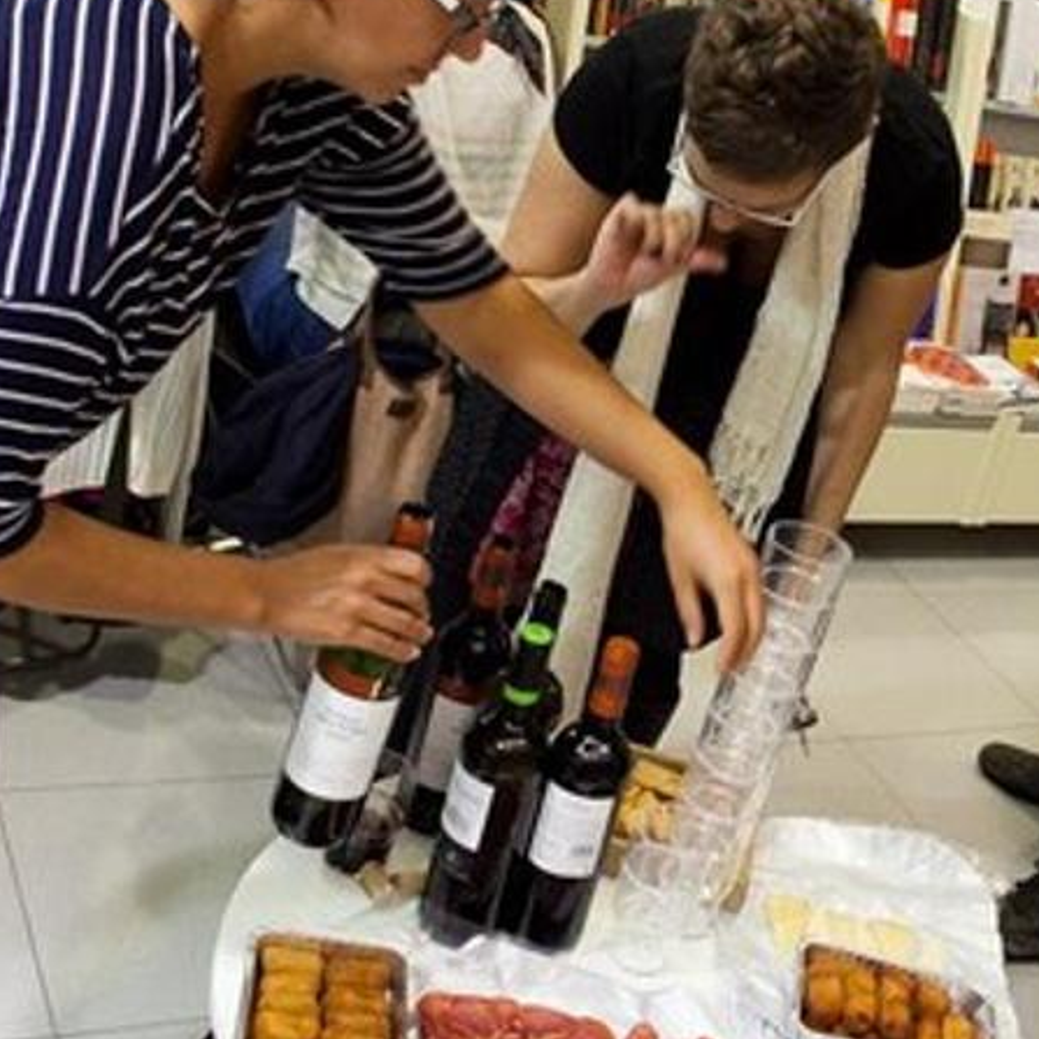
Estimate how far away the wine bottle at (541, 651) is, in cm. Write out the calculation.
Edges: (546, 579), (543, 742)
Real span ≈ 14.1 cm
Apparent span = √((546 - 543)² + (742 - 579)²) = 163 px
Focal length ≈ 1840 px
Distance from the camera = focal length × real span / apparent span = 1840 × 14.1 / 163 = 159.2 cm
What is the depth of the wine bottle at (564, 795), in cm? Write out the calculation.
Edges: (625, 638), (532, 950)
Real span ≈ 28.6 cm
Apparent span = √((625 - 532)² + (950 - 638)²) = 326 px
Distance from the camera = focal length × real span / apparent span = 1840 × 28.6 / 326 = 161.4 cm
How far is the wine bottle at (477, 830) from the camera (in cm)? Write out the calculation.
Edges: (521, 683), (445, 946)
Real span ≈ 24.5 cm
Apparent span = √((521 - 445)² + (946 - 683)²) = 274 px
Distance from the camera = focal length × real span / apparent span = 1840 × 24.5 / 274 = 164.5 cm
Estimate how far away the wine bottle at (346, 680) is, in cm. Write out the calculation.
Edges: (409, 503), (306, 848)
Real span ≈ 31.0 cm
Apparent span = √((409 - 306)² + (848 - 503)²) = 360 px
Distance from the camera = focal length × real span / apparent span = 1840 × 31.0 / 360 = 158.4 cm
